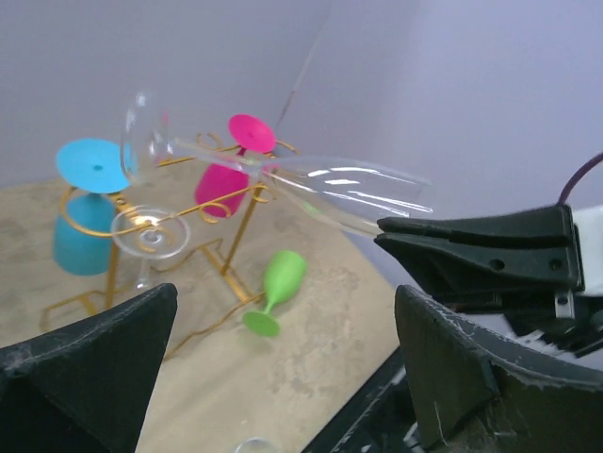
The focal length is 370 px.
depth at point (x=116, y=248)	0.416 metres.
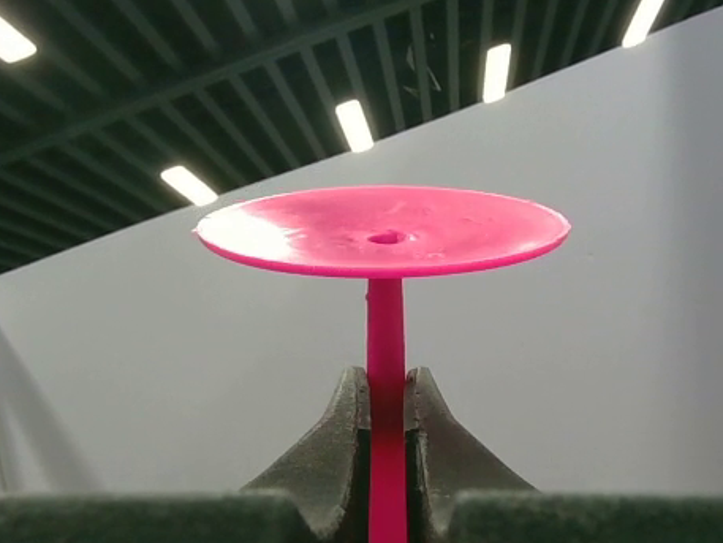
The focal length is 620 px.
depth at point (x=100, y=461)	0.755 metres.
